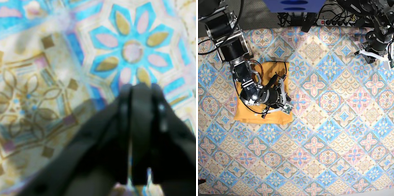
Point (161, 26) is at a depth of 184 millimetres.
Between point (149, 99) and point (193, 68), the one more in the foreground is point (149, 99).
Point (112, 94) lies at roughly 181 millimetres from the camera.
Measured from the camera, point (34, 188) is 66 millimetres away.
